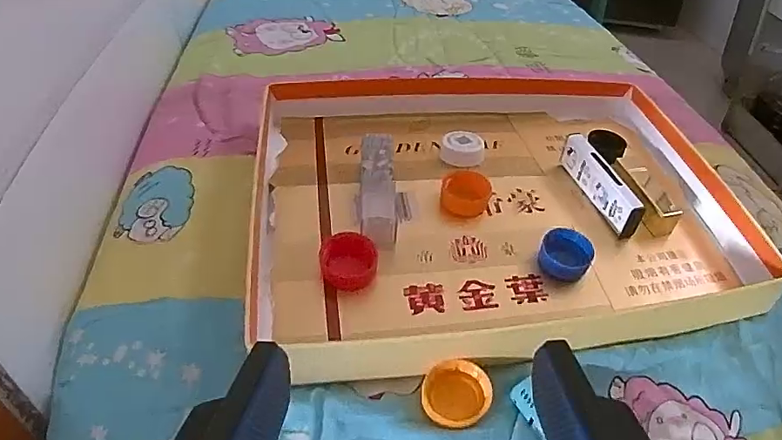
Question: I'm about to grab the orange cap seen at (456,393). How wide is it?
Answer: 3.1 cm.

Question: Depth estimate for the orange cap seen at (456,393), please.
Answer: 22.8 cm.

